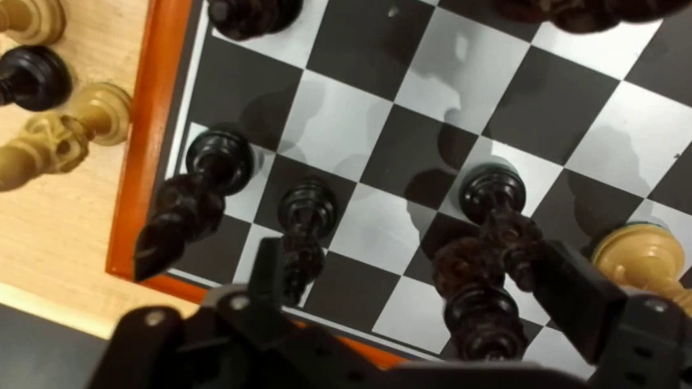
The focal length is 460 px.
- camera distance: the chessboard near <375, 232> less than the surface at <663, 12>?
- No.
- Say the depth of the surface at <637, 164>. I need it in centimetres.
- 20.1 cm.
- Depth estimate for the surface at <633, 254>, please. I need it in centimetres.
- 20.7 cm.
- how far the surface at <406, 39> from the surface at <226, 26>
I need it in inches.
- 3.3 in.
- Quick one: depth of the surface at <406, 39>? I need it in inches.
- 7.3 in.
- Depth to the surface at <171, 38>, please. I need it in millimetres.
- 196 mm.
